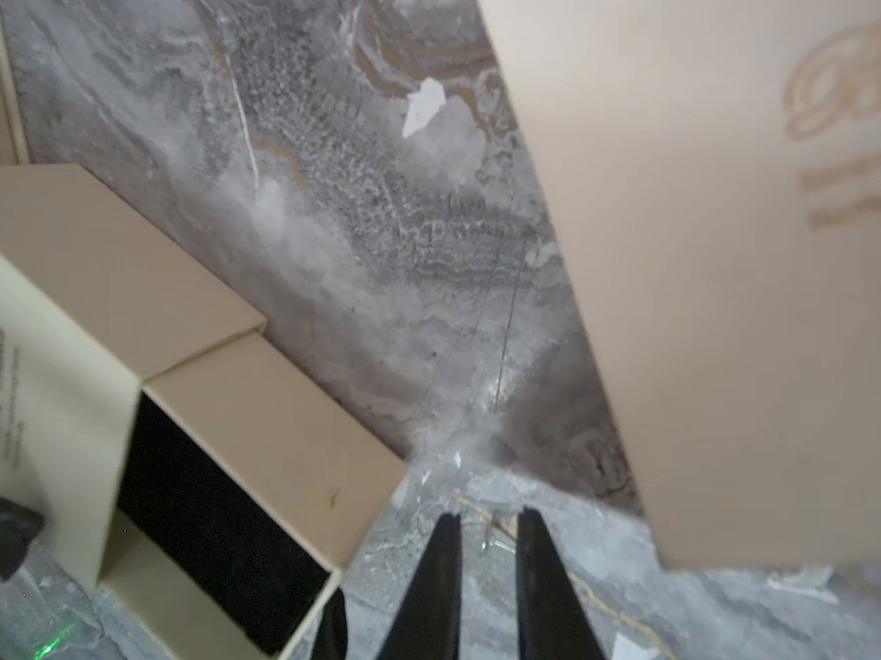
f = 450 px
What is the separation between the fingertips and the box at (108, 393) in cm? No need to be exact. 9 centimetres
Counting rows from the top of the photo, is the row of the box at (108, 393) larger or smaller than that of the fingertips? smaller
